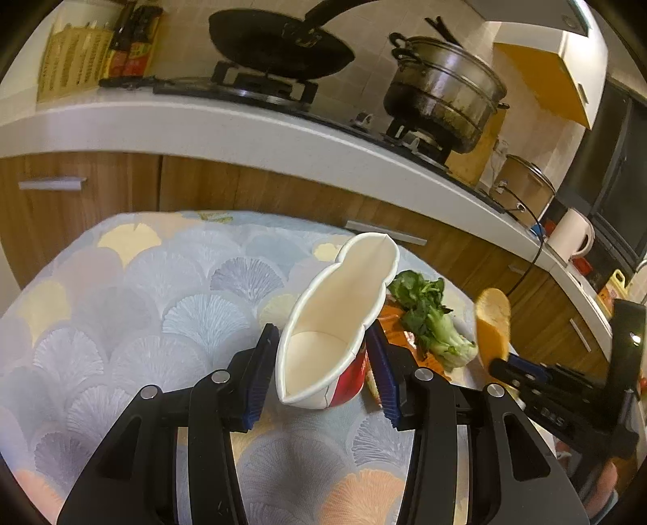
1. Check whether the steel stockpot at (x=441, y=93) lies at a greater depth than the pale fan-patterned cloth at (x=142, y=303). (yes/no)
yes
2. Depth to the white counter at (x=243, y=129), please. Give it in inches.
7.8 in
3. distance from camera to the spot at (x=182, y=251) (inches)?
6.7 in
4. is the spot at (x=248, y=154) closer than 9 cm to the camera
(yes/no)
no
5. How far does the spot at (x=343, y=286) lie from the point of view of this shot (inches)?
4.4 in
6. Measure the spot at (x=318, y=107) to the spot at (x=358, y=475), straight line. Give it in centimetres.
86.2 cm
